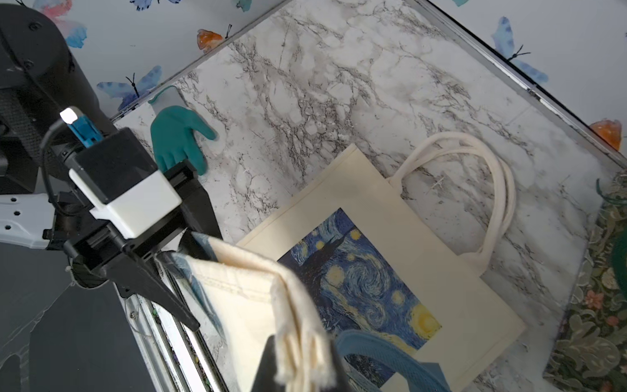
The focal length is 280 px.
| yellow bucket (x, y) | no yellow bucket visible |
